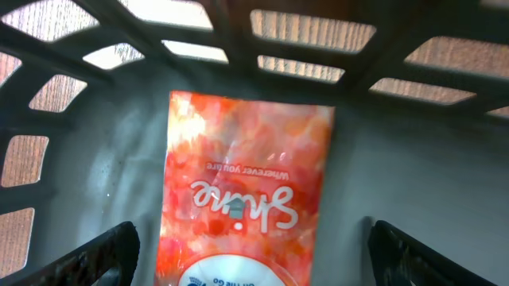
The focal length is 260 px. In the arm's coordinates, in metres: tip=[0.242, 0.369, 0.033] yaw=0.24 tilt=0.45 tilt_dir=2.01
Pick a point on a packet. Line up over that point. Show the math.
Packet: at (248, 146)
Spot straight below the gripper: (252, 234)
Gap right in the picture ≈ 0.001 m
Gap up in the picture ≈ 0.034 m
Picture right, in the arm's axes = (cos(yaw), sin(yaw)) = (cos(0.24), sin(0.24)) = (0.971, 0.238)
Picture up, in the arm's axes = (-sin(yaw), cos(yaw)) = (-0.238, 0.971)
Move = gap right × picture right + gap up × picture up = 0.001 × (0.971, 0.238) + 0.034 × (-0.238, 0.971) = (-0.007, 0.033) m
Goal = tip + move = (0.242, 0.369) + (-0.007, 0.033) = (0.235, 0.402) m
Distance to move = √((-0.007)² + 0.033²) = 0.034 m
Lined up already (within 0.02 m)? 0.034 ≥ 0.02, so no
